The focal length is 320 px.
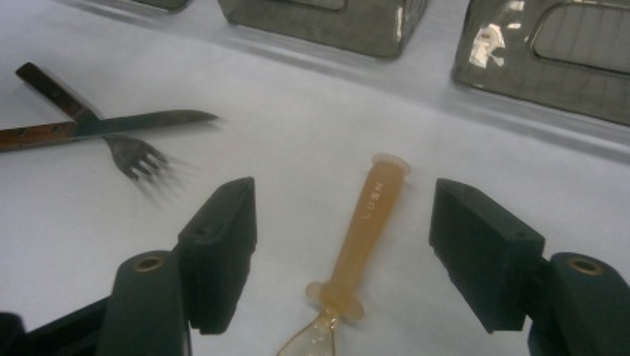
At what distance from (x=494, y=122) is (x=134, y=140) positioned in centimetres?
22.5

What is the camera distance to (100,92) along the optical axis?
249 mm

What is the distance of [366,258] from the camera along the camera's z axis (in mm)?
151

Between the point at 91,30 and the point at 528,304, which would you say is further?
the point at 91,30

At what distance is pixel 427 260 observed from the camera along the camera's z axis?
153 mm

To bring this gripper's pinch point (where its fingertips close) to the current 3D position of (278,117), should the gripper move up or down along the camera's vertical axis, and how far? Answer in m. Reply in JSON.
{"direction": "up", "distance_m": 0.046}

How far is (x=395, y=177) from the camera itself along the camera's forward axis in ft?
0.521

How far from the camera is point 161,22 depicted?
283 millimetres

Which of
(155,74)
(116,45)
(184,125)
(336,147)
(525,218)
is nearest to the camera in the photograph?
(525,218)

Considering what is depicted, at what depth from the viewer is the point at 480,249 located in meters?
0.076

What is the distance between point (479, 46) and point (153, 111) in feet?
0.699

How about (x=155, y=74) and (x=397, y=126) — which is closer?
(x=397, y=126)

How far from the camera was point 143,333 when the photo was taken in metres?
0.048

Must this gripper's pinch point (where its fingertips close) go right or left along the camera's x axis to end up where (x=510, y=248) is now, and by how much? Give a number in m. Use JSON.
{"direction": "right", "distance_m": 0.032}

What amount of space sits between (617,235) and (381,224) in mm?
107

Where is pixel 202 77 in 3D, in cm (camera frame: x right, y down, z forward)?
(-8.3, -7.5, 24.0)

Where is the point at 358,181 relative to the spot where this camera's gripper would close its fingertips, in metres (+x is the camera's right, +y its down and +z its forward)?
(0.016, -0.005, 0.067)

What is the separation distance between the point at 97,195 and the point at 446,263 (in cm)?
20.6

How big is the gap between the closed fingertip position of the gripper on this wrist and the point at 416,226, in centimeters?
6.8

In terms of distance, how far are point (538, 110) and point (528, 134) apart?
19mm

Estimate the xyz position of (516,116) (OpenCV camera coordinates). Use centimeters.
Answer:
(11.6, -3.6, 18.4)

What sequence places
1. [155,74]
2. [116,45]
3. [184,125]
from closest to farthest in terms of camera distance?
1. [184,125]
2. [155,74]
3. [116,45]

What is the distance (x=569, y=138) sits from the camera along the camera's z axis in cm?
17.3

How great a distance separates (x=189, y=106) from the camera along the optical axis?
22.8 centimetres

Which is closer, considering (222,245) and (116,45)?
(222,245)

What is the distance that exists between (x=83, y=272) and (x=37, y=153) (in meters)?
0.110

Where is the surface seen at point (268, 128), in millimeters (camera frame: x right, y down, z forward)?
(-30, -32, 207)
